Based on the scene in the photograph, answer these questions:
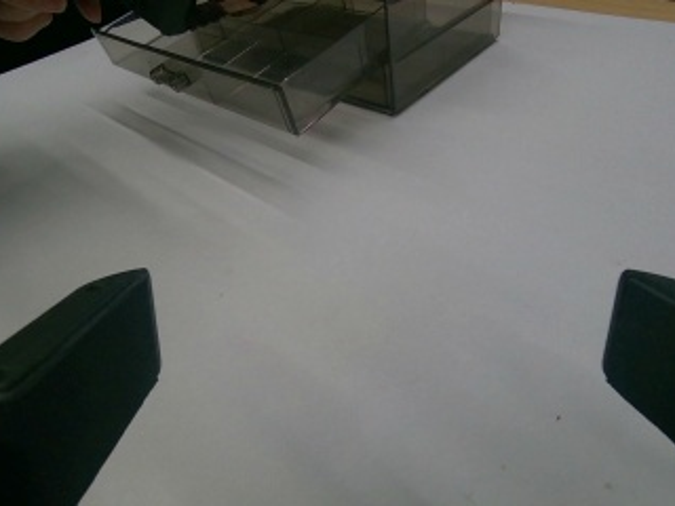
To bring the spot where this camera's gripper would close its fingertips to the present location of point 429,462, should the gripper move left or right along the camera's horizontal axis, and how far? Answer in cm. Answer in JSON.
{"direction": "right", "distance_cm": 2.1}

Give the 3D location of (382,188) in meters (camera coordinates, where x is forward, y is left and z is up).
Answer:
(0.252, -0.025, 0.035)

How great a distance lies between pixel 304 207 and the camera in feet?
0.820

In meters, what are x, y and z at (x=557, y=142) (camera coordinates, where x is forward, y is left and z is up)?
(0.260, -0.125, 0.063)

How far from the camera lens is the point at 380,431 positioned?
15.8cm

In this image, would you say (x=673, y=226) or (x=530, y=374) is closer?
(x=530, y=374)

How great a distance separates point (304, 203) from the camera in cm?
25.3

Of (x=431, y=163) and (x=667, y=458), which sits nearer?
(x=667, y=458)

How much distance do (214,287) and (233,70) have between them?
122mm

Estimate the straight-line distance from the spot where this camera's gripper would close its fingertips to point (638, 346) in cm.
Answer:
5.5

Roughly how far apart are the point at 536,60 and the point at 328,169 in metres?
0.186

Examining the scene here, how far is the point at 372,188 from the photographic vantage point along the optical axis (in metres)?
0.253

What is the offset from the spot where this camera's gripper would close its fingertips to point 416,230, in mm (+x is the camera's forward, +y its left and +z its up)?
(113, -30, 17)

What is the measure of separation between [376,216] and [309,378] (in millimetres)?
95

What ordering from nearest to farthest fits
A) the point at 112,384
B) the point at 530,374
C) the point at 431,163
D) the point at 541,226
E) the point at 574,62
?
1. the point at 112,384
2. the point at 530,374
3. the point at 541,226
4. the point at 431,163
5. the point at 574,62

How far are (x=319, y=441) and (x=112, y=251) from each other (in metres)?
0.161

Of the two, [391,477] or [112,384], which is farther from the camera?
[391,477]

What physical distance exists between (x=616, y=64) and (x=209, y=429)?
0.339 metres

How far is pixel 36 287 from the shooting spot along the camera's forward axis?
23.6 centimetres

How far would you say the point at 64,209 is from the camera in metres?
0.283

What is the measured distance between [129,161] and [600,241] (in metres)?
0.289

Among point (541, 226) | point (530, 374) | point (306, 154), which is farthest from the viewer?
point (306, 154)

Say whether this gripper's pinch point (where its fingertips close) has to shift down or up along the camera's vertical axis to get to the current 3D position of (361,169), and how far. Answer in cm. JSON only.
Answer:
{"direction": "up", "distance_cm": 5.5}

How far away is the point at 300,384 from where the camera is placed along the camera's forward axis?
0.574 feet

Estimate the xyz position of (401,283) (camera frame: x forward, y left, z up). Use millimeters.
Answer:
(203, -28, -14)

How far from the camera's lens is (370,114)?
31.0 centimetres

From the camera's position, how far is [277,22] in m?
0.327
